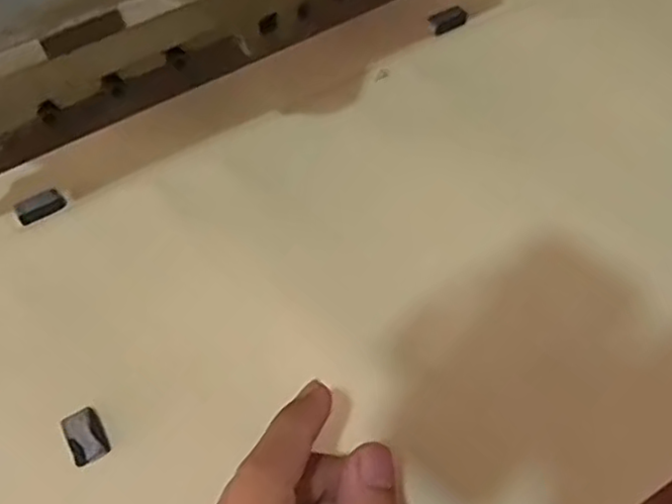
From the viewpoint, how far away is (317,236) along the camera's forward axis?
34.2 cm

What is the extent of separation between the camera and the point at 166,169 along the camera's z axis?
37.7 cm

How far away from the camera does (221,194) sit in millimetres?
363

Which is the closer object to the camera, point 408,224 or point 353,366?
point 353,366

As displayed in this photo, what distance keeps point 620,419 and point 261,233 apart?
18.4 cm

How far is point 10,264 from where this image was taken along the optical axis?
0.34 meters

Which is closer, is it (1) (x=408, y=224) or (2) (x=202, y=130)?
(1) (x=408, y=224)

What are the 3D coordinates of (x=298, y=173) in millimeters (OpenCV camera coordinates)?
(-20, -42, 368)

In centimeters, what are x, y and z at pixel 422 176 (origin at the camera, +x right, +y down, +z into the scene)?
(4.6, -4.0, 36.2)

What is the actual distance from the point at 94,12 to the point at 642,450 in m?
0.27

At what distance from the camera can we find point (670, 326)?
0.30 meters

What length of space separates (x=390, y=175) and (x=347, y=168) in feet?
0.08

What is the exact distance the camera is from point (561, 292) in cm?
30.9

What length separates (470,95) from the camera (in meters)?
0.40

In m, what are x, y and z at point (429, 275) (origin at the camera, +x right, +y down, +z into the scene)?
(0.044, 0.011, 0.323)

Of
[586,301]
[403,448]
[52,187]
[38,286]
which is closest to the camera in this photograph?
[403,448]

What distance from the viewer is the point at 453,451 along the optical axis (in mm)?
274

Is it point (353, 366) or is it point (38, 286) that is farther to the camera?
point (38, 286)

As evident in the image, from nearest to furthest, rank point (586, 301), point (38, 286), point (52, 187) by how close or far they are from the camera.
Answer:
point (586, 301), point (38, 286), point (52, 187)

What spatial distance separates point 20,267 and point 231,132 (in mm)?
132

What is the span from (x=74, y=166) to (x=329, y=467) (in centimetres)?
23.6

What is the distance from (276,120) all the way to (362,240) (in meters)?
0.10

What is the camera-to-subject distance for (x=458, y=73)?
40.6cm
